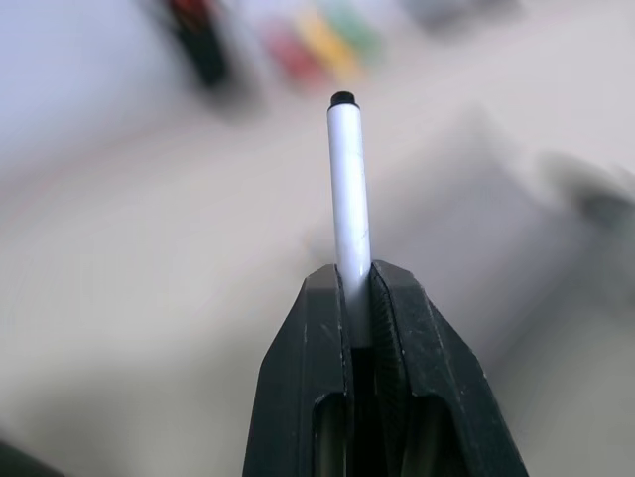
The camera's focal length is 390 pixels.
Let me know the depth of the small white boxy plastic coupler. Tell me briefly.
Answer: I don't see the small white boxy plastic coupler anywhere in the frame.
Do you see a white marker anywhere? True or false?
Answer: true
